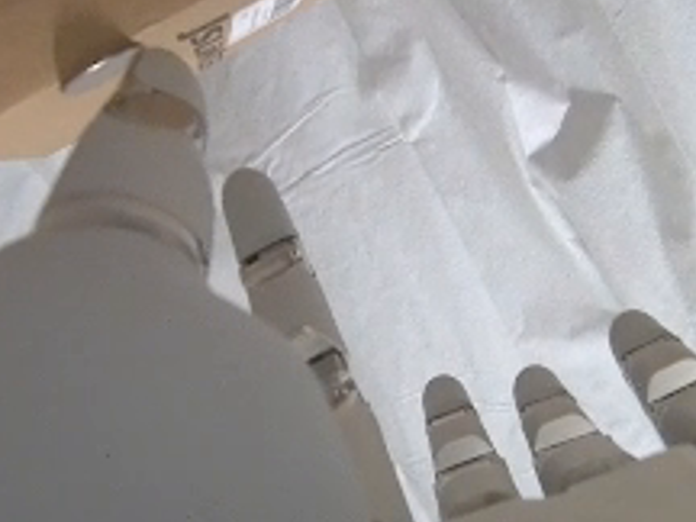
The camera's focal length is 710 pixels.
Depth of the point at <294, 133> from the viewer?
0.678 m.
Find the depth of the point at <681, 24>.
0.505 m.
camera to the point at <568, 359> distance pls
0.656 m.
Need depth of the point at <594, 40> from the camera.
0.534 m.
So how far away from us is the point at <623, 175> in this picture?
0.553 m.
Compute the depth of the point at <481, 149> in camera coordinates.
0.614 m.
